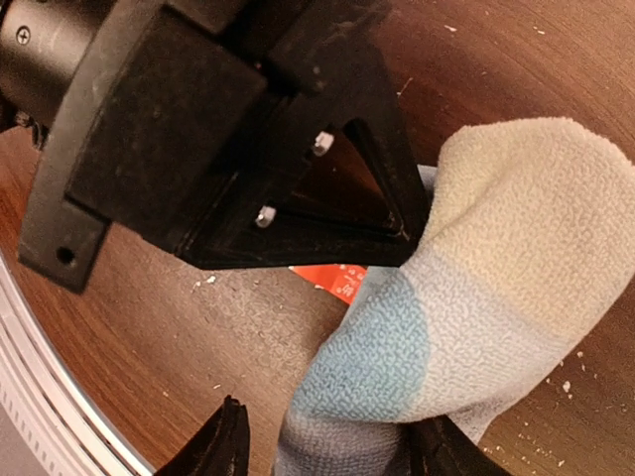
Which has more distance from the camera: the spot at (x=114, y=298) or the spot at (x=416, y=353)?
the spot at (x=114, y=298)
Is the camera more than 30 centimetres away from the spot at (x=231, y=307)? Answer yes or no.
no
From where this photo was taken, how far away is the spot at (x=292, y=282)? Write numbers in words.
fourteen centimetres
